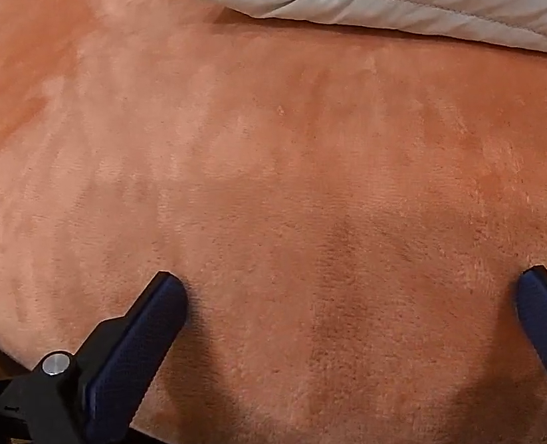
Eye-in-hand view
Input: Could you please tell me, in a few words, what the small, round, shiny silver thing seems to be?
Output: A metal screw or bolt head
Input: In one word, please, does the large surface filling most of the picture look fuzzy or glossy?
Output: Fuzzy
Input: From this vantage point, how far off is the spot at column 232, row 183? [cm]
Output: 12.4
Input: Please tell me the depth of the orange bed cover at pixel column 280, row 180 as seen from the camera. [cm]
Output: 12.1
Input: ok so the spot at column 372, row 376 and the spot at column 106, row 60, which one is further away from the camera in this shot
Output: spot at column 106, row 60
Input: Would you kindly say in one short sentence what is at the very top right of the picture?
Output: It is the edge of a pale, padded piece of fabric, perhaps a pillow or a quilt.
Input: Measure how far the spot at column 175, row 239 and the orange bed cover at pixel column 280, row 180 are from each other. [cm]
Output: 3.6
